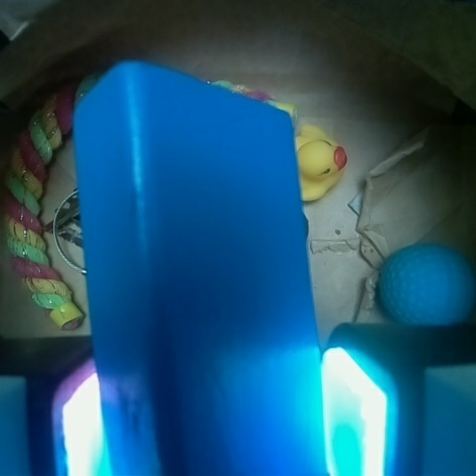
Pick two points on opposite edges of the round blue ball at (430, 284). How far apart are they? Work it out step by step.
True span ≈ 4.0 cm
Endpoints: (377, 284), (475, 284)
Span in pixels = 475 - 377 = 98 px
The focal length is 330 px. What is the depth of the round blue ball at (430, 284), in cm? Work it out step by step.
Depth = focal length × true span / span in pixels = 330 × 4.0 / 98 = 13.5 cm
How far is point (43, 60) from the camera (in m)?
0.137
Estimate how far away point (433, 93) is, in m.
0.151
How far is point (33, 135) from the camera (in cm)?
16.0
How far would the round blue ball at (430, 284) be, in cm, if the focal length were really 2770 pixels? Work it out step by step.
Depth = focal length × true span / span in pixels = 2770 × 4.0 / 98 = 113.1 cm
